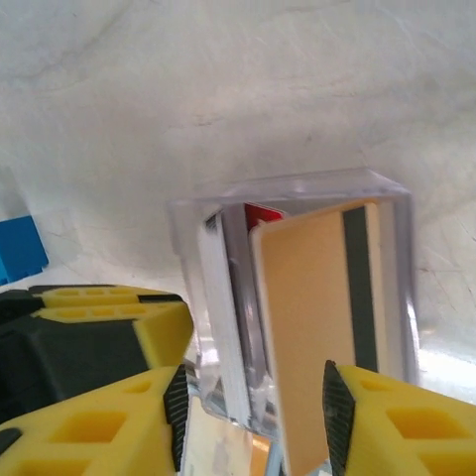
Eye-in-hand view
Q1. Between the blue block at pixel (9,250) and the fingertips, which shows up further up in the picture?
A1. The blue block at pixel (9,250)

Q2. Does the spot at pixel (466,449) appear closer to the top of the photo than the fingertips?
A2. No

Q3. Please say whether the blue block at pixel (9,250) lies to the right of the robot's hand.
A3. No

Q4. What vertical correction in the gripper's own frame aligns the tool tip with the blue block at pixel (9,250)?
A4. 0.053 meters down

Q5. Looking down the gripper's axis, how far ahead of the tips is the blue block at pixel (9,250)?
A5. About 0.169 meters

